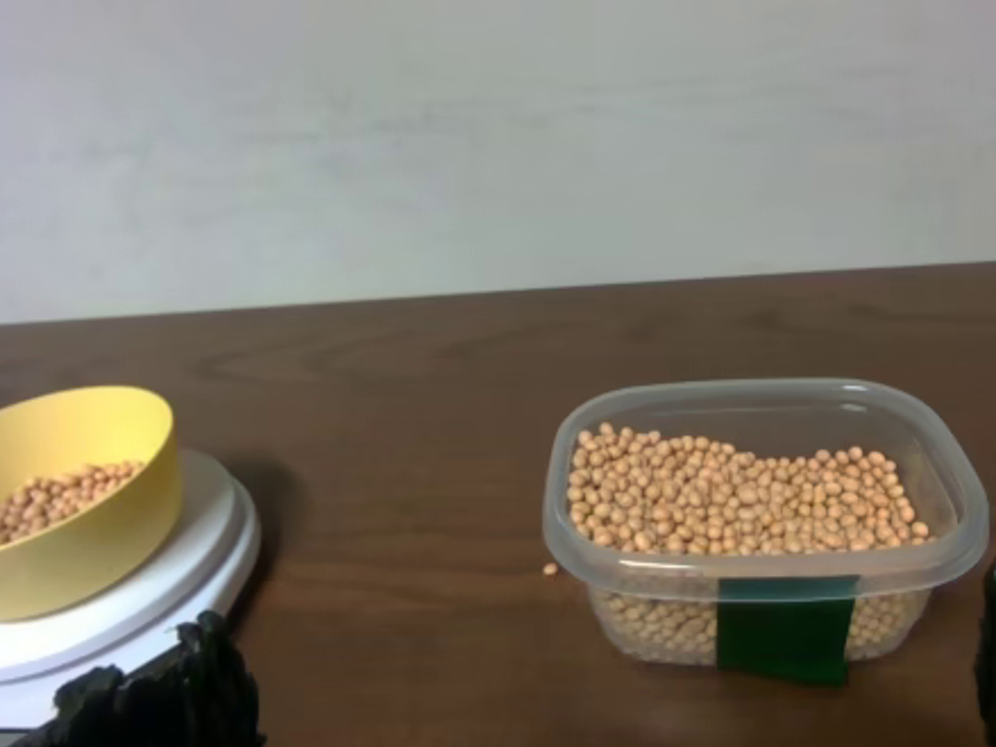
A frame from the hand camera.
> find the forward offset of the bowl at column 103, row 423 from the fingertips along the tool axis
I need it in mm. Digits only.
248
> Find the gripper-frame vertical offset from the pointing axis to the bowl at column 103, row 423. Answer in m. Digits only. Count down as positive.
0.085
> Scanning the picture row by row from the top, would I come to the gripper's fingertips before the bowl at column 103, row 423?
no
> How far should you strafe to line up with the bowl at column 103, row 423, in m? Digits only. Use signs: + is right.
-0.239
